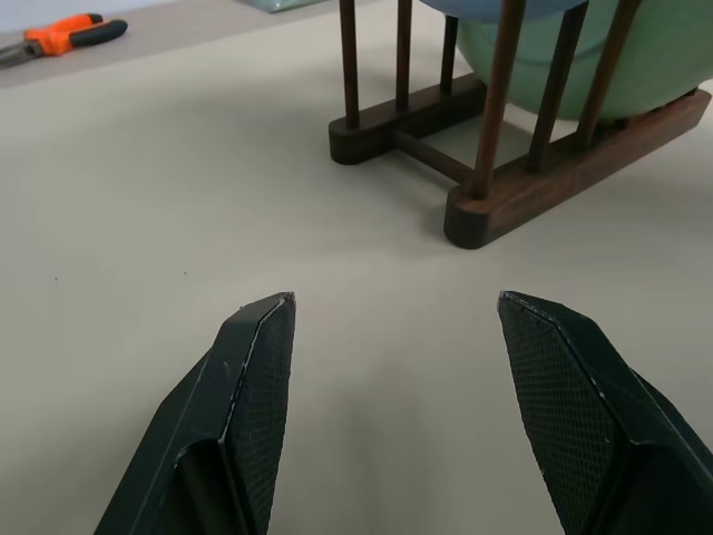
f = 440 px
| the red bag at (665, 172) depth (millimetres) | not in frame |
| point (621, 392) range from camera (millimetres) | 64 |
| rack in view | yes |
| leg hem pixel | not found |
